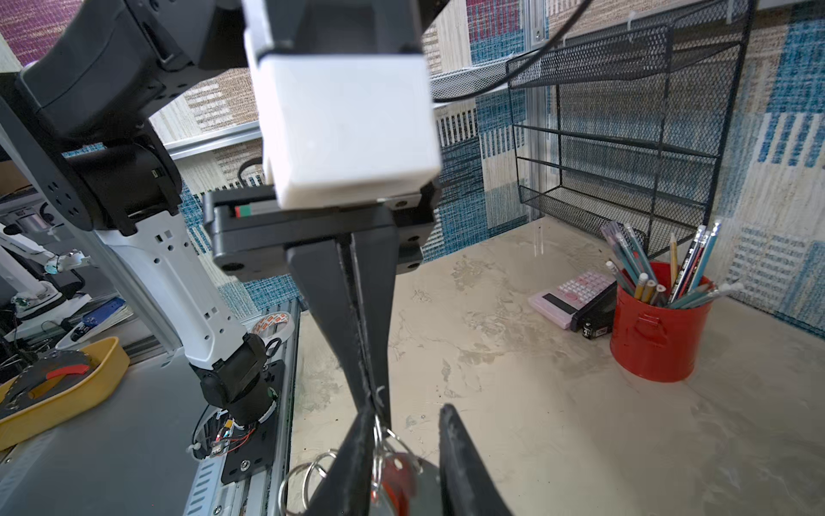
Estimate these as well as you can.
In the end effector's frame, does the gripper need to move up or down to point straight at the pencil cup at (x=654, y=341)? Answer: down
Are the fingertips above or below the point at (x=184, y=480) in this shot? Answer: above
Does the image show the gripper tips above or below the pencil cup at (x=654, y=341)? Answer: below
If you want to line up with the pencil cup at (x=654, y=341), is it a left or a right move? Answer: right
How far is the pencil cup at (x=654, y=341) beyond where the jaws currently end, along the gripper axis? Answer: about 20.4 cm
